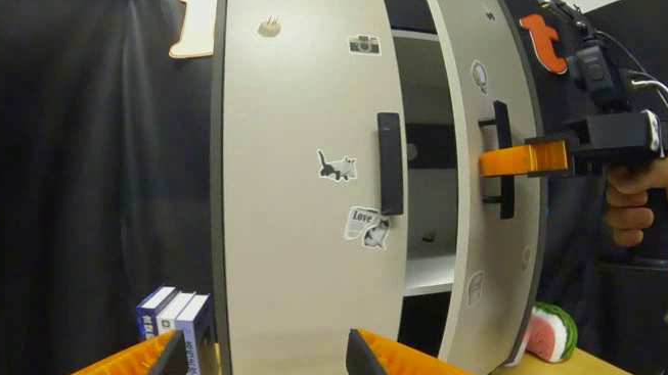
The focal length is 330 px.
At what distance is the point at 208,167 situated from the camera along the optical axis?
83.4cm

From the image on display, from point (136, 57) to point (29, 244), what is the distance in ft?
2.323

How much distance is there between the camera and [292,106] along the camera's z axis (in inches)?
16.45

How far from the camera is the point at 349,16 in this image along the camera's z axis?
0.433 meters

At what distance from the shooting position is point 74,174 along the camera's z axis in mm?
579

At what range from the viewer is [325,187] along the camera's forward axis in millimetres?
426

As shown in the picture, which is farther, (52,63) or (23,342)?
(52,63)

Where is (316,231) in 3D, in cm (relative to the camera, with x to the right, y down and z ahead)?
(-2.2, 6.5, 42.5)

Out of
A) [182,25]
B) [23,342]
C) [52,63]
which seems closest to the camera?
[23,342]

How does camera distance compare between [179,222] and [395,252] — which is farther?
[179,222]

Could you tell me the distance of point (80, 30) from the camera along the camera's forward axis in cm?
53.0

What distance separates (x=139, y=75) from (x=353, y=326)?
0.935 meters

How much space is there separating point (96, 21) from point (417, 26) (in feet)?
2.759

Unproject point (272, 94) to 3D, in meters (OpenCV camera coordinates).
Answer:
(-0.078, -0.141, 0.414)

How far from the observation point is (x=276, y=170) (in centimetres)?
41.5

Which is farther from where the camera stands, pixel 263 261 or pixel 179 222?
pixel 179 222

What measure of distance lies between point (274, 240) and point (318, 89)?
23.7cm

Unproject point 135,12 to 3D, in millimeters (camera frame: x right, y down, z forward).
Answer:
(-623, -684, 799)

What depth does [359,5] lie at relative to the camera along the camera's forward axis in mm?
437

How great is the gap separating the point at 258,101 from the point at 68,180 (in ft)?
1.720

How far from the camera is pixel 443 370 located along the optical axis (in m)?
0.104

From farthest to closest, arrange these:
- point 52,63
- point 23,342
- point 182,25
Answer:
1. point 182,25
2. point 52,63
3. point 23,342

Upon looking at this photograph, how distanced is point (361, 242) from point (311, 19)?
0.368m
